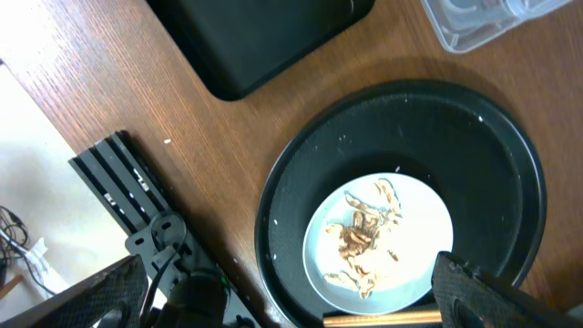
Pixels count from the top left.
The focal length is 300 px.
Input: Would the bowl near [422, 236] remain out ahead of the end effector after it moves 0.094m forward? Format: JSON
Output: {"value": true}
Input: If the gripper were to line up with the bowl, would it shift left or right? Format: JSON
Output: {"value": "right"}
